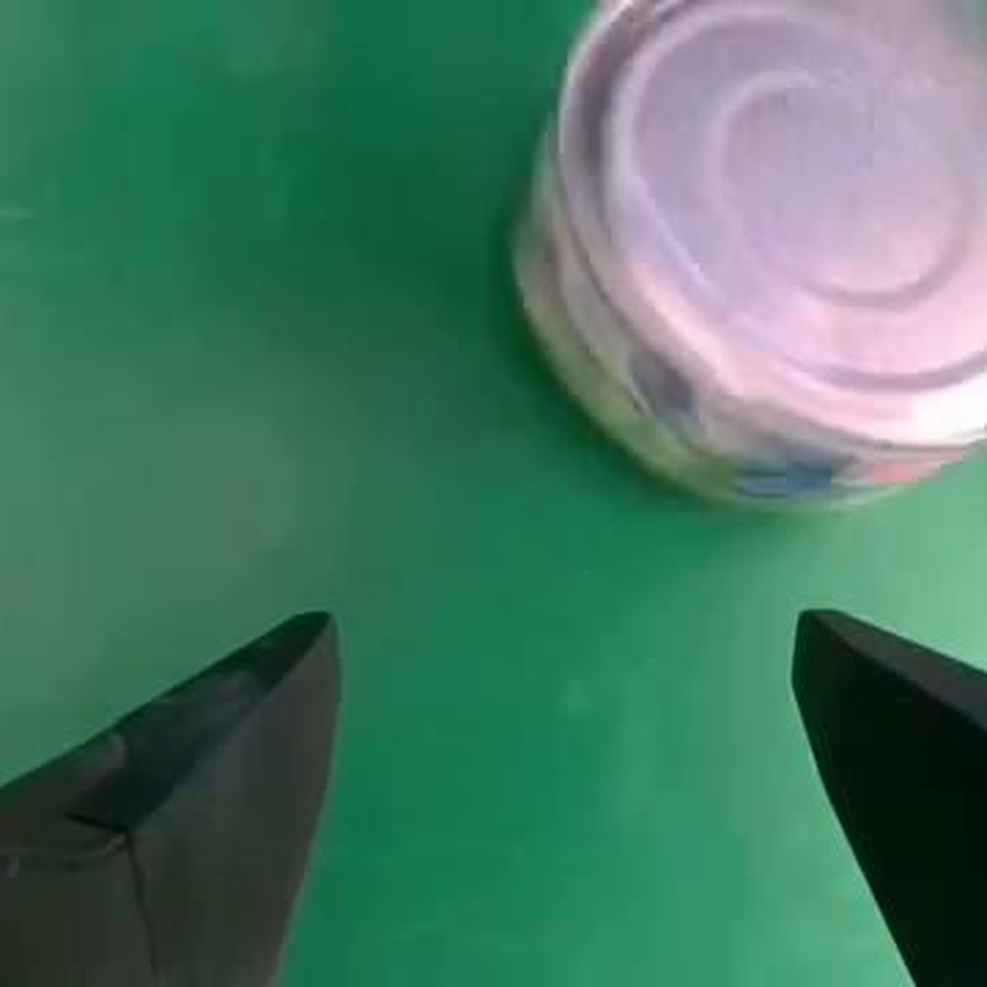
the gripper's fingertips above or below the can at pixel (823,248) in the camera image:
below
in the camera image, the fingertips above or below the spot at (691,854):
above
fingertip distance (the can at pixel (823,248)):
2.5 inches
